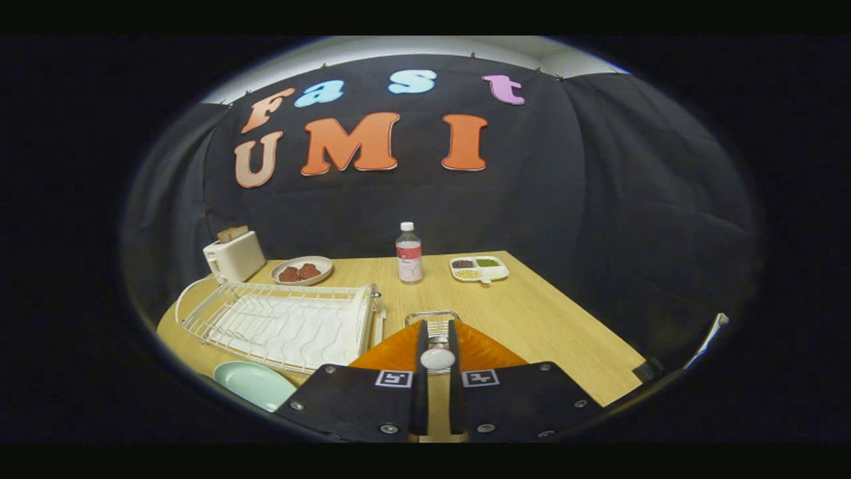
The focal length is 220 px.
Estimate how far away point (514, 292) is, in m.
0.51
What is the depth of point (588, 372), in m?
0.22
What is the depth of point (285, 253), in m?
0.74
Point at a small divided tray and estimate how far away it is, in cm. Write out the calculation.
Pixel: (474, 268)
Opposite edges: (450, 268), (507, 270)
Apparent size = √((507 − 450)² + (270 − 268)²) = 57 px
Real size ≈ 17.0 cm
Distance from the camera = focal length × real size ÷ apparent size = 220 × 17.0 ÷ 57 = 65.6 cm
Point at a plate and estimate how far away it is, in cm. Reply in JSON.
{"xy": [320, 261], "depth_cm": 65.2}
